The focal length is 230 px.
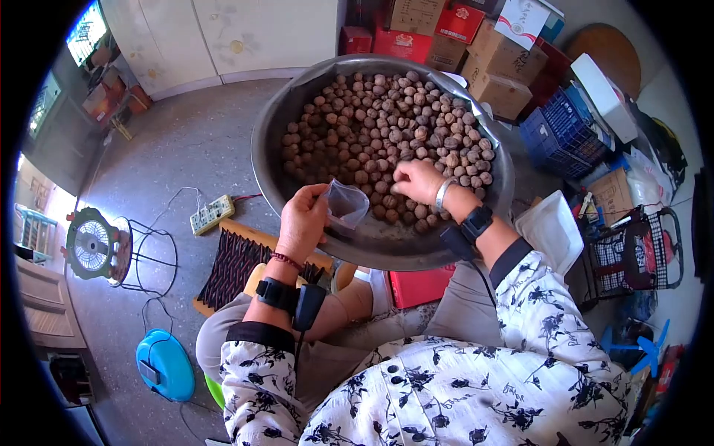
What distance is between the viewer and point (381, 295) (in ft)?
1.781

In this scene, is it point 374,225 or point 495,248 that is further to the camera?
point 374,225

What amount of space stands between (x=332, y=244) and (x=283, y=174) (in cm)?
24.3

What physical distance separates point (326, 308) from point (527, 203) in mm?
1162

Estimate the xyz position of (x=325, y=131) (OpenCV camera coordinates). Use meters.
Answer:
(-0.105, -0.271, 0.604)

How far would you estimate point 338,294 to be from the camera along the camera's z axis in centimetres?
52.2

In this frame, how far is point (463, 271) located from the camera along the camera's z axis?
500mm

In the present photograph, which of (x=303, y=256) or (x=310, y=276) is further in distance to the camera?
(x=310, y=276)

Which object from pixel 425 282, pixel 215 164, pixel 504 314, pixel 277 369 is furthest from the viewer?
pixel 215 164

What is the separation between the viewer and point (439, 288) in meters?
0.540

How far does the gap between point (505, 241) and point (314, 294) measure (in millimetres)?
304

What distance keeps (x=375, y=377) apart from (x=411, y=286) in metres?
0.301

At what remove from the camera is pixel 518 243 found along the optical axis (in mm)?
301

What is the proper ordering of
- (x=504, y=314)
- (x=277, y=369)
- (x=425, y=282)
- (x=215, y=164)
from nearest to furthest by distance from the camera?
(x=277, y=369) < (x=504, y=314) < (x=425, y=282) < (x=215, y=164)

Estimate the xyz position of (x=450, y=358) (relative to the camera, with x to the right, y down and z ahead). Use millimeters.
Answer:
(112, 168, 241)

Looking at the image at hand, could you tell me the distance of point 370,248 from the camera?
564mm

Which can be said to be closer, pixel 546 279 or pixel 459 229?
pixel 546 279

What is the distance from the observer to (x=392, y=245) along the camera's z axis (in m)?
0.572

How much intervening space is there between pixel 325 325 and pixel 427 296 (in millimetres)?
251

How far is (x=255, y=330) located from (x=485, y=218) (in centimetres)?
37.4

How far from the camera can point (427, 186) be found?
1.221ft

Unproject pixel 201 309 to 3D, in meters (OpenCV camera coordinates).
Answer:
(-0.430, 0.221, 0.474)

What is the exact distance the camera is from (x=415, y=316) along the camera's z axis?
1.671 feet
